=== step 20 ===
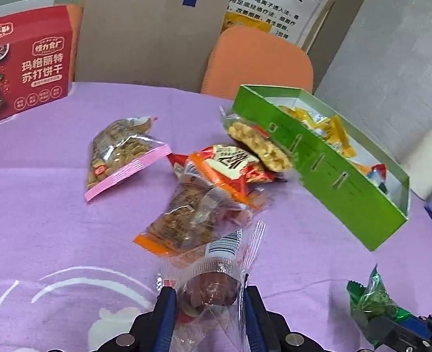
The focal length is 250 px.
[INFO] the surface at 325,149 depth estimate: 27.2 cm
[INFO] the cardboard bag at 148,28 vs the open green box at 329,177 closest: The open green box
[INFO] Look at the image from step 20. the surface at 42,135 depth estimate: 23.5 cm
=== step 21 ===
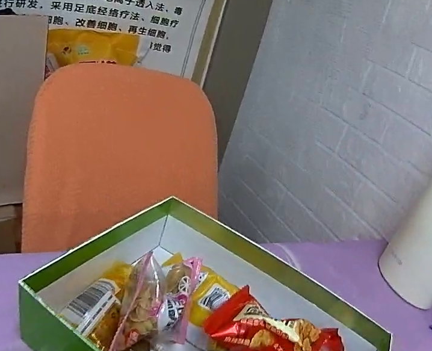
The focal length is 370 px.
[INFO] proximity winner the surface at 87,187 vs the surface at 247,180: The surface at 87,187
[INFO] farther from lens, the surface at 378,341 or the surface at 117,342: The surface at 378,341
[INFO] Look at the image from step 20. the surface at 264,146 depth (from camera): 24.2 cm
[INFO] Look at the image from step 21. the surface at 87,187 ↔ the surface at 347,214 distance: 52.9 cm
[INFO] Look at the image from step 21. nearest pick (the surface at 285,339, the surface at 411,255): The surface at 285,339
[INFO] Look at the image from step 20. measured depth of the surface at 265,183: 28.0 cm
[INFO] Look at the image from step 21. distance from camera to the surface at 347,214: 76.6 cm
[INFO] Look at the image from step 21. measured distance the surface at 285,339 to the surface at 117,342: 12.7 cm
